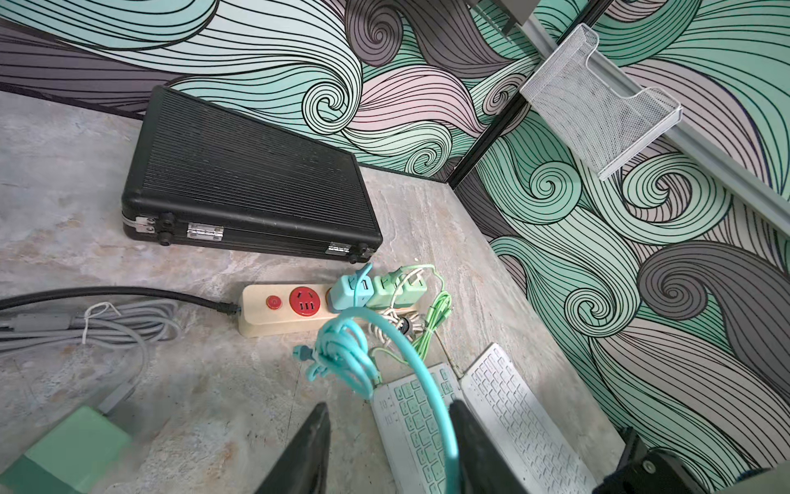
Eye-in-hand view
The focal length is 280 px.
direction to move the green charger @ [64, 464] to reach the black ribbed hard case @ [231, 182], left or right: right
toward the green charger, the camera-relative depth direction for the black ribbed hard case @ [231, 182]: closer
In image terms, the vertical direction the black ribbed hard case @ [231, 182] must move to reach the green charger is down.
